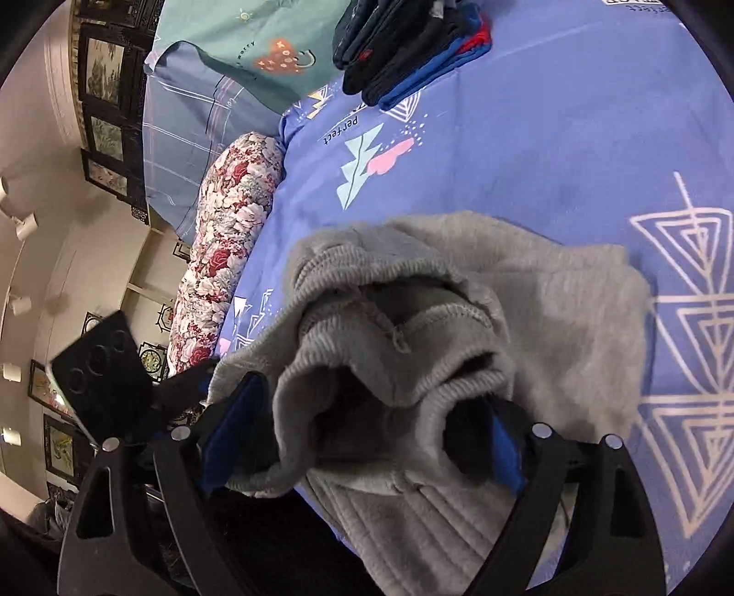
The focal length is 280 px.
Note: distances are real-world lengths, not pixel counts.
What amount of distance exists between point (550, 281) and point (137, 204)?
8.479ft

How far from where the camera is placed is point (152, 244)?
6.480 feet

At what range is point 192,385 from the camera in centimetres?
19.4

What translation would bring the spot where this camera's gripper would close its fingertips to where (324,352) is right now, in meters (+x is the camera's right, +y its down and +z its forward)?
(-0.013, -0.020, -0.041)

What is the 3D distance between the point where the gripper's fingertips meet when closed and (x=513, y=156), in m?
0.211

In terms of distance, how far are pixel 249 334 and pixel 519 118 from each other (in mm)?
559

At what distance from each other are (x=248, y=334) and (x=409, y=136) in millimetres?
464

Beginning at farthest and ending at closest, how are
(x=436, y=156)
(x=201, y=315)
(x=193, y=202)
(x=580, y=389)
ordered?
(x=193, y=202) → (x=201, y=315) → (x=436, y=156) → (x=580, y=389)

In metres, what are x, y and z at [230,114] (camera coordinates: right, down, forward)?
(-0.451, -0.630, 0.737)

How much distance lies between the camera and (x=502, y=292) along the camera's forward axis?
0.491 ft

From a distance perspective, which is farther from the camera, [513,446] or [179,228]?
[179,228]

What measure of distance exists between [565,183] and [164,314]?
267.1cm

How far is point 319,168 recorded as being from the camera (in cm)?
51.8

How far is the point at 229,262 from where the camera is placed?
68.6 centimetres

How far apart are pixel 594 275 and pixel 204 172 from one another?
55.17 inches

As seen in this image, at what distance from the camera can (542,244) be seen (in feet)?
0.466

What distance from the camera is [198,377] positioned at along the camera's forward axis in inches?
7.61

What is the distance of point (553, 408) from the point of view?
4.27 inches

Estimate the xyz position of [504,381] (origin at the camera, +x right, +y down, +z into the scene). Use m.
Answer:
(0.052, 0.030, 0.092)

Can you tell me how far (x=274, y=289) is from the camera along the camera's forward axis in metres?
0.506

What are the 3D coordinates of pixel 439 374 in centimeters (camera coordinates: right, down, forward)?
(2.6, 2.6, 9.3)

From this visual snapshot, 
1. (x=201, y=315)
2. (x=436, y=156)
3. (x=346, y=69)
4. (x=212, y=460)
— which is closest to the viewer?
(x=212, y=460)

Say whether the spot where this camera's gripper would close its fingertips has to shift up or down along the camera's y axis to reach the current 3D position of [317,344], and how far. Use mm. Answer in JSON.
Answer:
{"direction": "up", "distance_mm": 22}

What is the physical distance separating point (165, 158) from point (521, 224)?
4.764 ft

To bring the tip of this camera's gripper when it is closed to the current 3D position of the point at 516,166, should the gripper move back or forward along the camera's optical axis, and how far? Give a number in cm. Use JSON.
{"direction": "forward", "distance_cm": 5.9}

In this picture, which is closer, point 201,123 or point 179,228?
point 201,123
